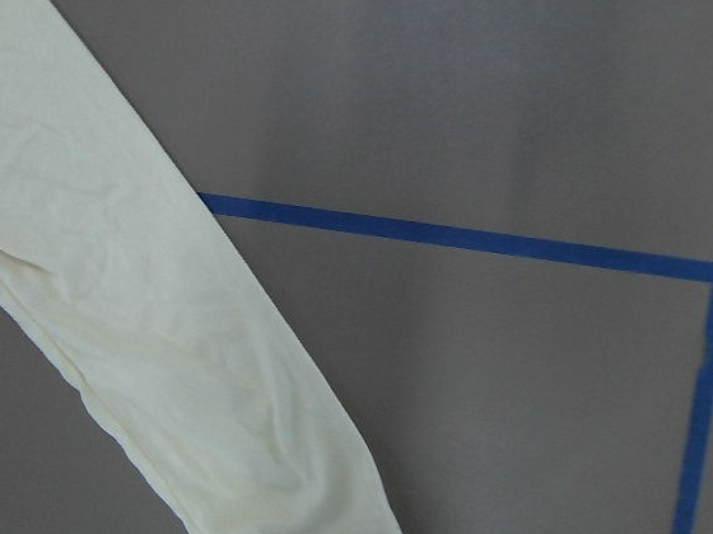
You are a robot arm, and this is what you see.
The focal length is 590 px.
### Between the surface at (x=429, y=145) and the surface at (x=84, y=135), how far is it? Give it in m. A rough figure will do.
0.18

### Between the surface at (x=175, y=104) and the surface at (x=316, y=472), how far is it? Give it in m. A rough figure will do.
0.20

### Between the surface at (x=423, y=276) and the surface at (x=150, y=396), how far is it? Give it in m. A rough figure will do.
0.16

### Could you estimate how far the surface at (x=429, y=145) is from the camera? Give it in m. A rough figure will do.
0.29

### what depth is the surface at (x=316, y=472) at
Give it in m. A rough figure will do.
0.30

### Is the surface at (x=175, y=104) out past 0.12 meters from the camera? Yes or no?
yes

